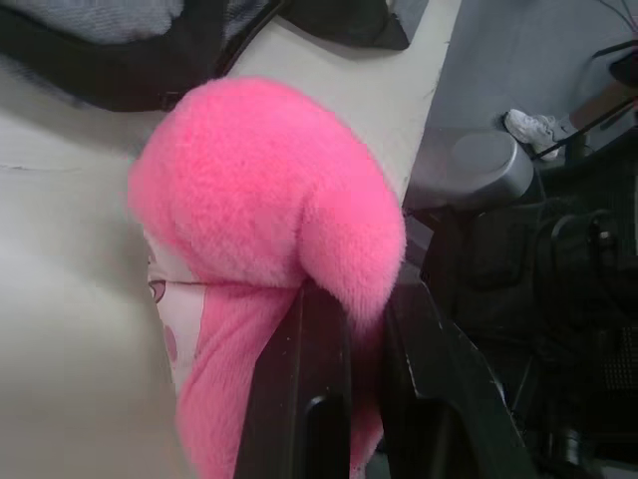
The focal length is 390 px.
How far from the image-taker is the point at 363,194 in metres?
0.072

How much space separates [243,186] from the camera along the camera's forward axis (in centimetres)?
7.3

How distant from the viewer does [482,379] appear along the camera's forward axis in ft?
0.204

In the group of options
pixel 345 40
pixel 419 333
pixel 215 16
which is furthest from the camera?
pixel 345 40

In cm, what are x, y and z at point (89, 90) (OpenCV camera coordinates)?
(-6.0, -3.8, 10.2)

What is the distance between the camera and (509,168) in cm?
39.6

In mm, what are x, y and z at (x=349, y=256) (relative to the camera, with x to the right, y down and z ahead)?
(5, 3, 69)

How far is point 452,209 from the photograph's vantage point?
417 millimetres

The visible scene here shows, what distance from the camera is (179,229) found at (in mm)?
76

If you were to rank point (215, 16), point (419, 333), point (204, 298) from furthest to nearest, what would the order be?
point (215, 16) > point (204, 298) > point (419, 333)

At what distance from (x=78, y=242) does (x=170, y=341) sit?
47mm

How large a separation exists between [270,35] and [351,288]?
0.473 feet

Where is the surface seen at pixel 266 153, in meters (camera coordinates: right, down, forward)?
(-0.010, -0.016, 0.073)

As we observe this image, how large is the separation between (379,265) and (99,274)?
8.6 centimetres

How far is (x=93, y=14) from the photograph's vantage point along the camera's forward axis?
95mm

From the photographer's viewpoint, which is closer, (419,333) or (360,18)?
(419,333)

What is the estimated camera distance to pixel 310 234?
72 millimetres

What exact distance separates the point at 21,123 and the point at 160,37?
0.173 ft

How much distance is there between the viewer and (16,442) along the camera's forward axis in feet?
0.307

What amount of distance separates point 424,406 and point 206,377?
4.6 centimetres

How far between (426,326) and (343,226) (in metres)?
0.022

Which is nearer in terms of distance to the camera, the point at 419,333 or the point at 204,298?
the point at 419,333
